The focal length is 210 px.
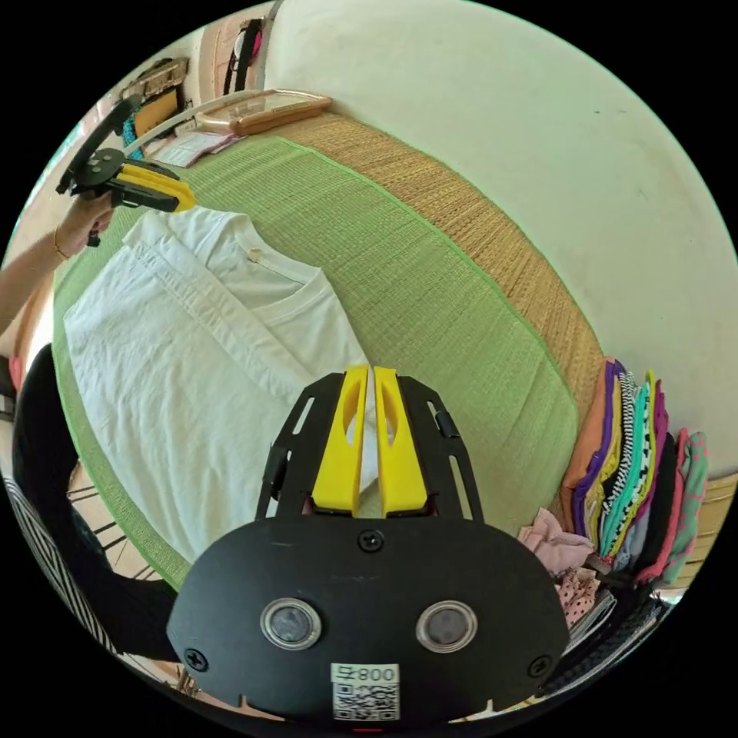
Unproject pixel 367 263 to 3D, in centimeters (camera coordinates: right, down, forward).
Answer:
(-0.5, -15.2, 27.1)

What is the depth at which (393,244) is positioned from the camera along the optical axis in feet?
0.942

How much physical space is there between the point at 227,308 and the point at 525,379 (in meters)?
0.437

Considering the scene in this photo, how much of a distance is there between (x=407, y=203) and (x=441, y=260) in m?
0.139

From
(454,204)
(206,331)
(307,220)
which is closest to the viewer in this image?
(206,331)

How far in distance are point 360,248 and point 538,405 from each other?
37.4 centimetres

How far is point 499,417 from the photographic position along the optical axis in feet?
0.889

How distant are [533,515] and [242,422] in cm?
46.5

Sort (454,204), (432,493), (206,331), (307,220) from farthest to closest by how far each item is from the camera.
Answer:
(454,204)
(307,220)
(206,331)
(432,493)

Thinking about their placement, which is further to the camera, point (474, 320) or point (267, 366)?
point (474, 320)

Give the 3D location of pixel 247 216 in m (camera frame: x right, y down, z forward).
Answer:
(-0.188, -0.241, 0.242)

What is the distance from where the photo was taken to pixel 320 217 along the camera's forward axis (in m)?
0.271

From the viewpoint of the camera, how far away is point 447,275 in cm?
29.8

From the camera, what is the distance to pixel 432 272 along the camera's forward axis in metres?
0.293

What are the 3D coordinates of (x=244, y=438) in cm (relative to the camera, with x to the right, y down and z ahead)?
(-14.1, 7.1, 20.9)

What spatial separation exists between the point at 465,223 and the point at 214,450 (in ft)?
1.794

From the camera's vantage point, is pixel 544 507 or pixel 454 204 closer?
pixel 544 507

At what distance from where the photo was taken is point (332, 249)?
265 millimetres

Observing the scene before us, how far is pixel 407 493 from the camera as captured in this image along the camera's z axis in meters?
0.061

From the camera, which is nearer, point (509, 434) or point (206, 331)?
point (206, 331)

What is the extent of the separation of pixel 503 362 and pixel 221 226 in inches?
18.95

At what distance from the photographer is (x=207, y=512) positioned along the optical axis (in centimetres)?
17.9

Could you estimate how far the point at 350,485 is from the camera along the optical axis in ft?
0.205
